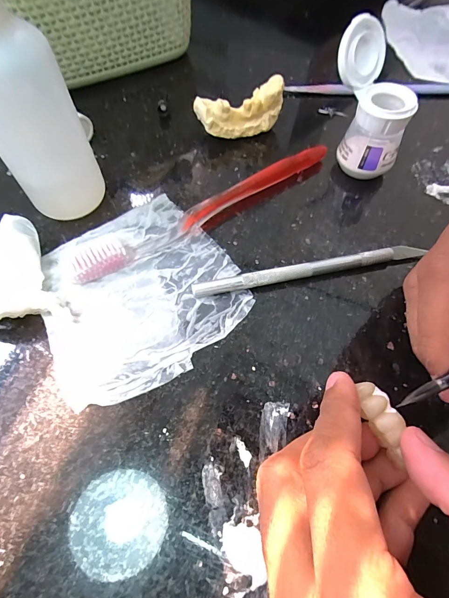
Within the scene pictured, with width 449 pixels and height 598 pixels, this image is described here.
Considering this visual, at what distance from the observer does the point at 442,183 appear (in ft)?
0.727

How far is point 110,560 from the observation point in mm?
116

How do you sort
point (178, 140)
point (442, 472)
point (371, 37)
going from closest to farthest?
point (442, 472), point (371, 37), point (178, 140)

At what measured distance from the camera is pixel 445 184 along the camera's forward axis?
22.1 centimetres

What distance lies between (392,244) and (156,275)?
5.69 inches

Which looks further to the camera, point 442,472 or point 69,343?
point 69,343

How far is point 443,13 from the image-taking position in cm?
36.4

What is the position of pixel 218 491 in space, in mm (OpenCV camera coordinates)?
(-3, 81, 128)

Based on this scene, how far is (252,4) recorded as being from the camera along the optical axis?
1.461 feet

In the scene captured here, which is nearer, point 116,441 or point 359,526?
point 359,526

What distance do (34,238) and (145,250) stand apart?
0.064m

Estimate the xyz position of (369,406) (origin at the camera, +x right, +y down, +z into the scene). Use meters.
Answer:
(0.056, 0.042, 0.121)

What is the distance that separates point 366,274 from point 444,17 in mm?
377

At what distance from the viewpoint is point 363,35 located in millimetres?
189

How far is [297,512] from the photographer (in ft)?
0.311

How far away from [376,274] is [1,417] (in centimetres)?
20.9

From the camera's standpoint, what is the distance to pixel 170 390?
15.0cm

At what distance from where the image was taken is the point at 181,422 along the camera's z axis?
143 millimetres

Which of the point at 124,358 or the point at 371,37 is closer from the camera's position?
the point at 124,358

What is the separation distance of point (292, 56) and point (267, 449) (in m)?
0.523

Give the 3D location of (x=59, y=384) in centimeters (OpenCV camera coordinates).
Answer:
(-8.1, 4.3, 15.1)

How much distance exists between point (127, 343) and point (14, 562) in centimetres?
9.7

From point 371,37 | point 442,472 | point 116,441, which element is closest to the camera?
point 442,472
